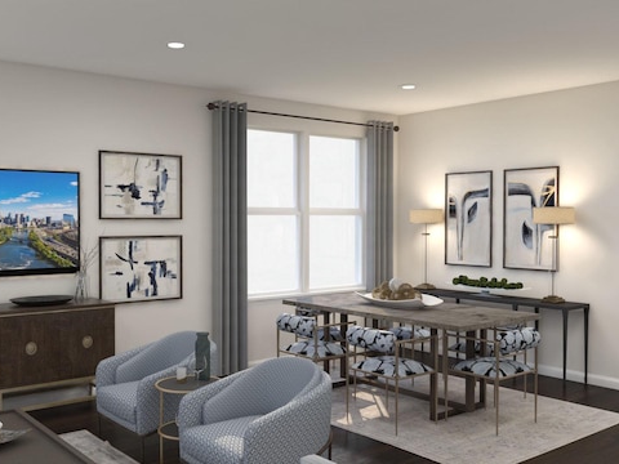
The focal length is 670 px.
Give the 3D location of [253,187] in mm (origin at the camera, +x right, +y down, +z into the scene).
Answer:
(-577, -457, 6810)

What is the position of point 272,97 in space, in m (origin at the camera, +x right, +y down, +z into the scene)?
(-0.37, -1.35, 6.67)

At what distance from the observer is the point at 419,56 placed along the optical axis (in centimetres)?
503

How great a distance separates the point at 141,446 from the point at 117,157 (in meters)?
2.51

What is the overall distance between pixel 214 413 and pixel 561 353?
13.2 feet

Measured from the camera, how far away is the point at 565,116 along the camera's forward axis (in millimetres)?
6406

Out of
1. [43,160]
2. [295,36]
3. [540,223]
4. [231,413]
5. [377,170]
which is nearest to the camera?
[231,413]

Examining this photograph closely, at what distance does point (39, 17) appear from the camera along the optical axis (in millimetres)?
3928

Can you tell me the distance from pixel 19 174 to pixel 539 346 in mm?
5015

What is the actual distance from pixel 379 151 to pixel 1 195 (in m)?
4.16

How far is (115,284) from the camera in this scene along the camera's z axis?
568cm

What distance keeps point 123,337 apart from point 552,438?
3.51 meters

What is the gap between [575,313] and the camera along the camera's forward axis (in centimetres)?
637

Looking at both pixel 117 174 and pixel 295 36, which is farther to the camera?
pixel 117 174

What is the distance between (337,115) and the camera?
7352 mm

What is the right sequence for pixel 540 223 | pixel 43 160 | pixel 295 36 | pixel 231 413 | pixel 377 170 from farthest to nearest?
pixel 377 170
pixel 540 223
pixel 43 160
pixel 295 36
pixel 231 413

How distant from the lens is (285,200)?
7.06 m

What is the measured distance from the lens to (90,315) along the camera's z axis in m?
5.14

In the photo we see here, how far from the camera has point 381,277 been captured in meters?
7.72

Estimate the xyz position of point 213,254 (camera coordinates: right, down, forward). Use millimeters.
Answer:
(-916, 215, 6300)

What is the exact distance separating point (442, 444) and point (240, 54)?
311 centimetres

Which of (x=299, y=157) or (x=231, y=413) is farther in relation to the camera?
(x=299, y=157)

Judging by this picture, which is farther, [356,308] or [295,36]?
[356,308]
